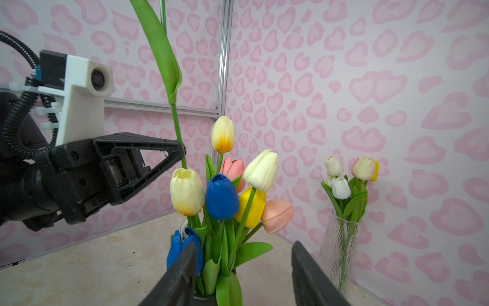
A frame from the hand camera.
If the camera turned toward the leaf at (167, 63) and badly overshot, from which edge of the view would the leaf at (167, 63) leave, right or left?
right
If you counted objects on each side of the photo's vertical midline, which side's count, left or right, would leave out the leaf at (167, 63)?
right
